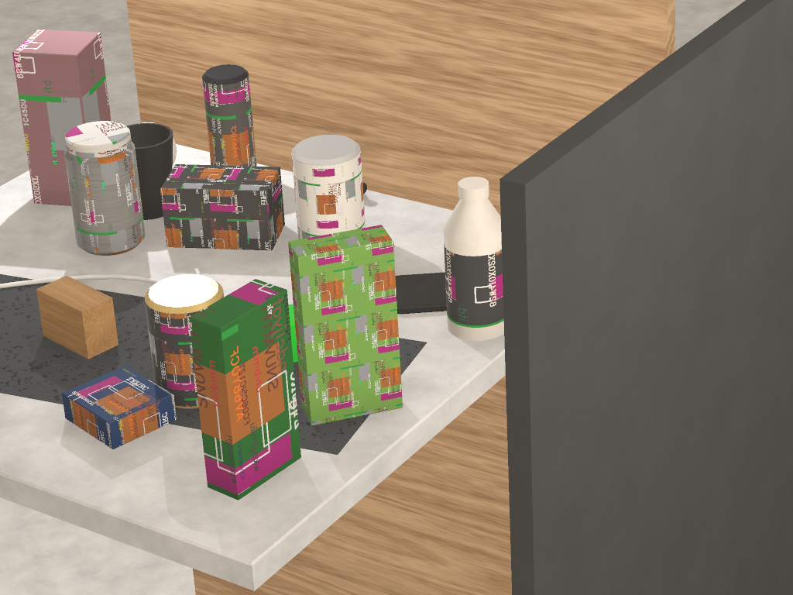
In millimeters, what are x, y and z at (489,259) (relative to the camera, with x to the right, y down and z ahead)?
(91, -37, 2049)

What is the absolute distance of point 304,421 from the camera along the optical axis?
1.968 metres

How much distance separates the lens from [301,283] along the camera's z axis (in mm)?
1890

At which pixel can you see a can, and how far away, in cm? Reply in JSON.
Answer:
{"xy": [327, 185], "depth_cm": 223.5}

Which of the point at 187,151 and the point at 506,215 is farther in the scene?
the point at 187,151

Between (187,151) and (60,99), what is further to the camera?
(187,151)

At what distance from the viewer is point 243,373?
1.815m

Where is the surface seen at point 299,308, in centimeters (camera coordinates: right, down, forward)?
(-8.8, 1.0, 191.4)

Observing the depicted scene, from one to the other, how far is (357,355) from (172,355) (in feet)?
0.578

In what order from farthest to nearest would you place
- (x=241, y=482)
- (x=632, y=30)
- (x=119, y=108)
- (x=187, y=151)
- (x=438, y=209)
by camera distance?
(x=119, y=108), (x=187, y=151), (x=438, y=209), (x=632, y=30), (x=241, y=482)

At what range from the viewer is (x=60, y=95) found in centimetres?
234.8

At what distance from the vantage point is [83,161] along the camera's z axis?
2.243 m

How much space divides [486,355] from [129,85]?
119.28 inches

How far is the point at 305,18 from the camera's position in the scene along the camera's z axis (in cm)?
245.7

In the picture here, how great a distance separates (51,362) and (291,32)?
582 mm

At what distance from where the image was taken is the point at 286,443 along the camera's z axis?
1889 mm

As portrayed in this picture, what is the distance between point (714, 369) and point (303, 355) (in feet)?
1.264

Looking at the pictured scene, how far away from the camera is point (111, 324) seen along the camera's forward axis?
2102mm
